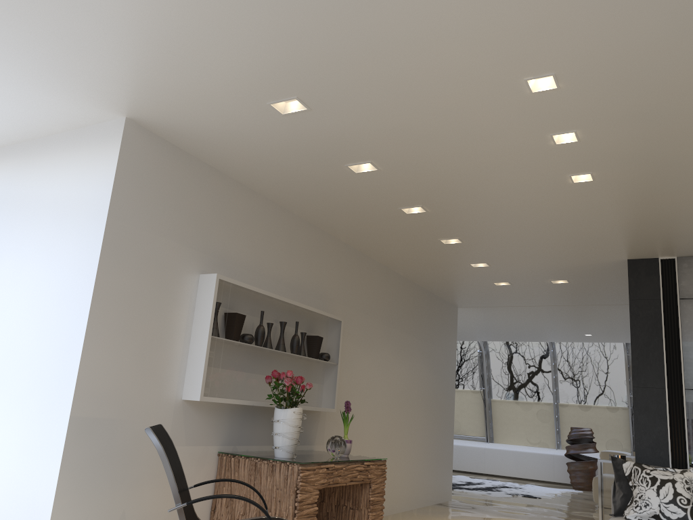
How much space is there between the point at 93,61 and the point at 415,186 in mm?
2482

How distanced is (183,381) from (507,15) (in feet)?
10.4

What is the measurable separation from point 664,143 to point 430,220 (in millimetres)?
2200

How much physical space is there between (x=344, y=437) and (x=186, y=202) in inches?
97.2

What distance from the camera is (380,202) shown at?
519 cm

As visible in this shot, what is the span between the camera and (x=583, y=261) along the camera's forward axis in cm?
649

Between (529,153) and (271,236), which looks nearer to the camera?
(529,153)

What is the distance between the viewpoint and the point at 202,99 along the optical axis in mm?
3688

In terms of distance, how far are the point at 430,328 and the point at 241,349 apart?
4384 mm

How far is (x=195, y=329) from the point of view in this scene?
4401mm

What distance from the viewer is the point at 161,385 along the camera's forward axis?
4.14 m

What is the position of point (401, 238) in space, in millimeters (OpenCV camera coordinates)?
(569, -220, 6193)

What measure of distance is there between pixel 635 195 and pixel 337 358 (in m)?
3.02

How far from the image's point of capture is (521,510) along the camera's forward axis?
27.5ft

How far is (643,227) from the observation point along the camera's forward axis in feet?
17.3

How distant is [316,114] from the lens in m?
3.75

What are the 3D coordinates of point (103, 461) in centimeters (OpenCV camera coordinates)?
(-150, 124, 370)

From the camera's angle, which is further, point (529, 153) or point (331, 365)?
point (331, 365)

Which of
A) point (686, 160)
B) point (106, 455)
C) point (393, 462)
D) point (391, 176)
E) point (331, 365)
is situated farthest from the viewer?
point (393, 462)

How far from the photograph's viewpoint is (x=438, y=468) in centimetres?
852

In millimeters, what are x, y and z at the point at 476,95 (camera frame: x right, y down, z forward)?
(737, -928, 3393)

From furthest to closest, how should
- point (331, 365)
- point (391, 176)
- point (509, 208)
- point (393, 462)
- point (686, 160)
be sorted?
1. point (393, 462)
2. point (331, 365)
3. point (509, 208)
4. point (391, 176)
5. point (686, 160)

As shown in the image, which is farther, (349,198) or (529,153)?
(349,198)
